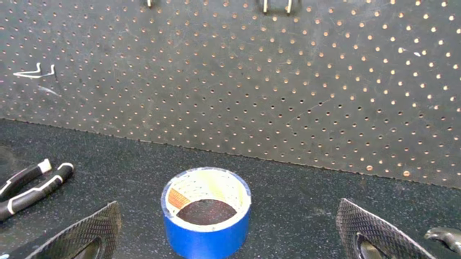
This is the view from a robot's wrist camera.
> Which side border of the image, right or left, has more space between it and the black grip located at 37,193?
right
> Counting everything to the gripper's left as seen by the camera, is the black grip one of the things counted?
yes
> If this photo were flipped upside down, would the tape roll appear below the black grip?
no
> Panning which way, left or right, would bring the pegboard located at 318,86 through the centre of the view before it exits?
right
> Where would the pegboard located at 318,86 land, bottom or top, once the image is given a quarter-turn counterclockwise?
top
